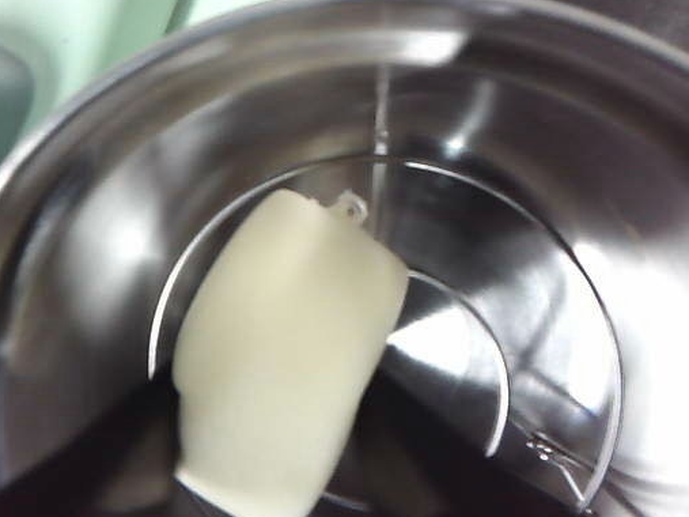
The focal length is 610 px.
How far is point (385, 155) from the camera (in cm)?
14.7
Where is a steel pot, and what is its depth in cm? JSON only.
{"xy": [25, 313], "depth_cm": 11.4}
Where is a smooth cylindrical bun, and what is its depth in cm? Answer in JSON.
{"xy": [290, 340], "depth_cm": 10.3}
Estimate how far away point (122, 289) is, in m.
0.147
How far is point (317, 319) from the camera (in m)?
0.105
